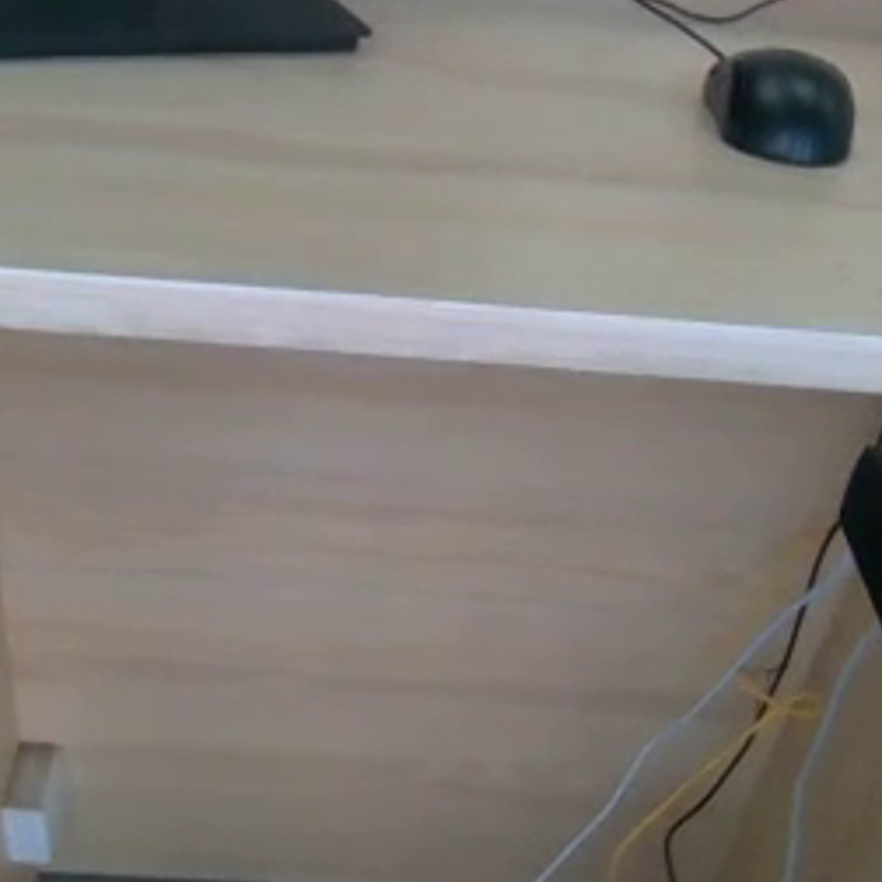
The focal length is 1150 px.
(1) will need to grip the black mouse, how wide is it
Answer in a sentence.
Solution: I'd put it at 5.3 centimetres.
